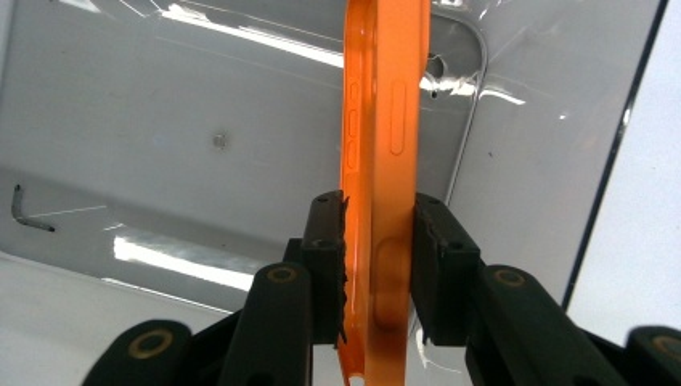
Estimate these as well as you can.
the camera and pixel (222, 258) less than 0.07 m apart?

No.

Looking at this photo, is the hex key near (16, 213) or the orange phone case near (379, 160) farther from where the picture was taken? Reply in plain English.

Farther: the hex key

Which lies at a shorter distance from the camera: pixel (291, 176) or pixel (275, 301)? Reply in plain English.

Pixel (275, 301) is nearer.

